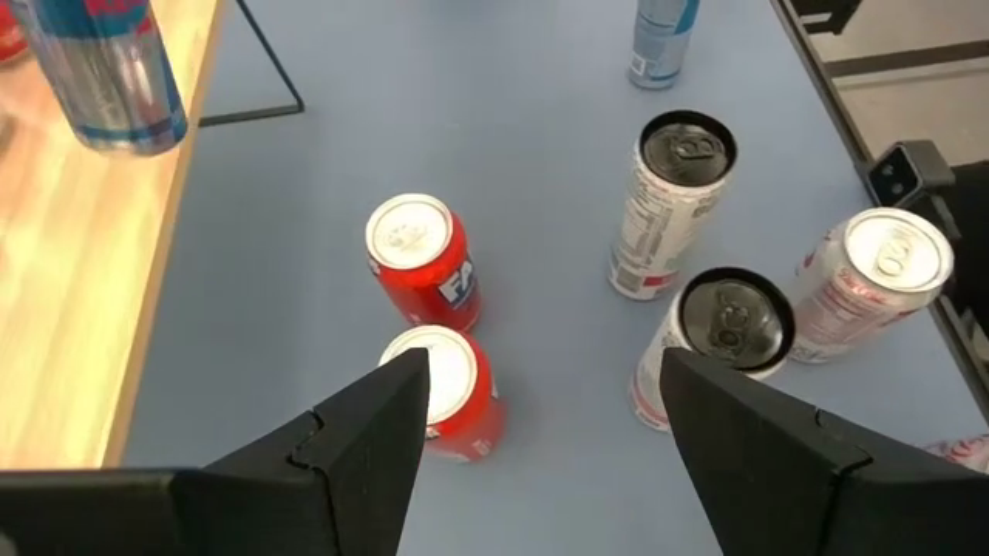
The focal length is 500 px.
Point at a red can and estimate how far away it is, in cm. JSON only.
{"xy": [413, 233], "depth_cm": 30.4}
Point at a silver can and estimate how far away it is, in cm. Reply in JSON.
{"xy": [873, 272], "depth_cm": 27.2}
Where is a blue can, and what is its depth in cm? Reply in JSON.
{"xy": [95, 37], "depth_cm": 22.6}
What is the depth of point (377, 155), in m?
0.494
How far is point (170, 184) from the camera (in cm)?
29.9
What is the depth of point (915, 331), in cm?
36.9
